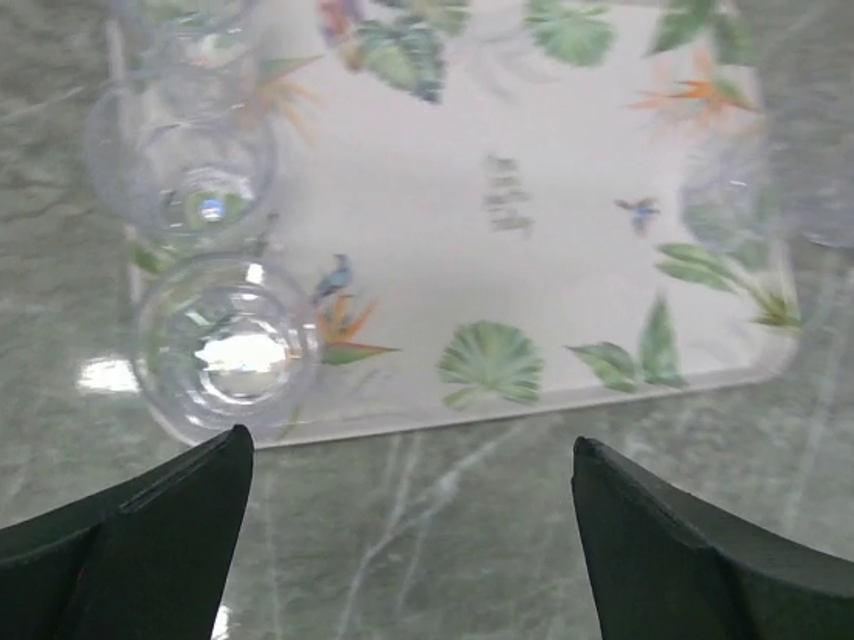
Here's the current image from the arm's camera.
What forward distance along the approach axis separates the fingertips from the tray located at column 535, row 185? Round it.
0.29 m from the fingertips.
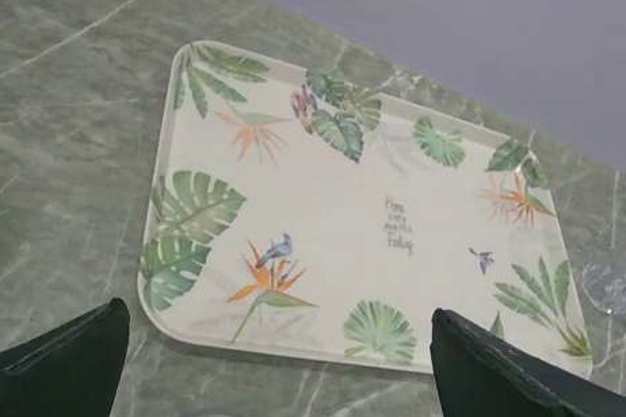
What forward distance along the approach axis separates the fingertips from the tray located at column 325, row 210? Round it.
0.26 m from the fingertips.
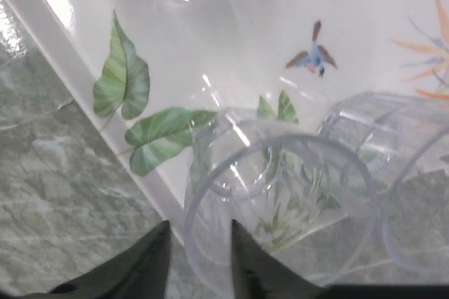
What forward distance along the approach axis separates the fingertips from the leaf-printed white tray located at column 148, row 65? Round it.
0.09 m from the fingertips.
